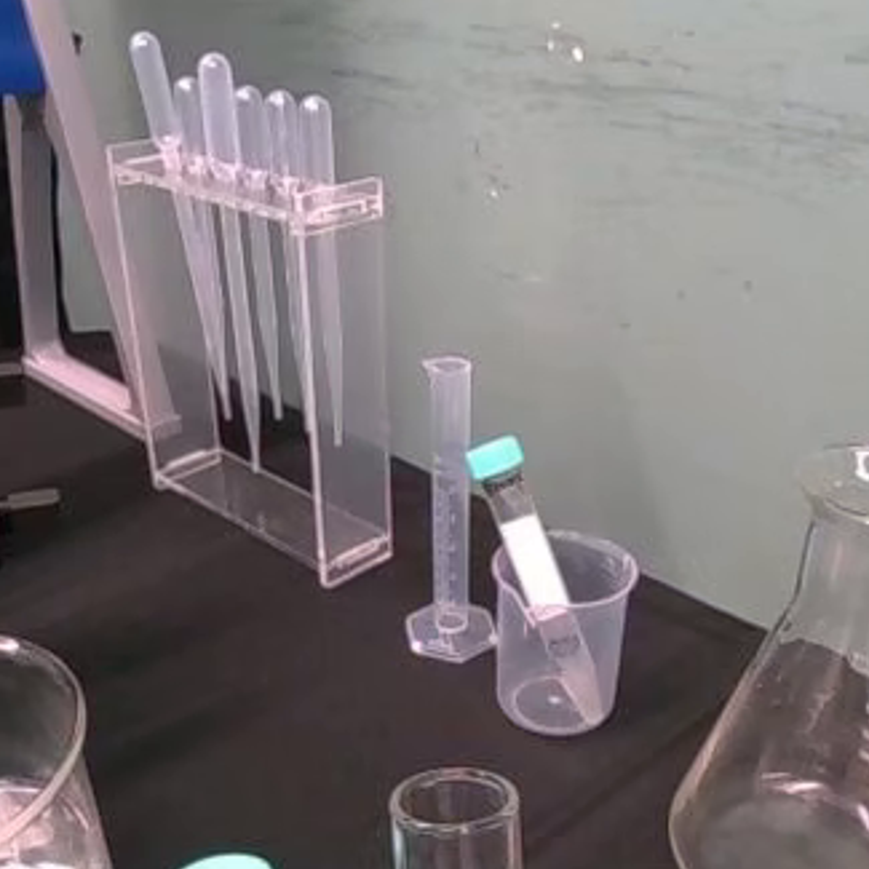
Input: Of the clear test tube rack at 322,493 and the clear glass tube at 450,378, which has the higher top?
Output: clear test tube rack
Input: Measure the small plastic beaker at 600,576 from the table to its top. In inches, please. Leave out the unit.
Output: 2.6
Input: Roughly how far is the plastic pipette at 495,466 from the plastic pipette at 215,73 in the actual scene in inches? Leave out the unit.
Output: 9.2
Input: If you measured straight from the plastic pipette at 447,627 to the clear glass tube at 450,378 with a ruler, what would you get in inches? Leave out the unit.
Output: 4.8
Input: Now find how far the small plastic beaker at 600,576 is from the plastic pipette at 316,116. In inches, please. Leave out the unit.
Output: 8.9
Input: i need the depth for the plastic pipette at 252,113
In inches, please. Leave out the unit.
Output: 18.6
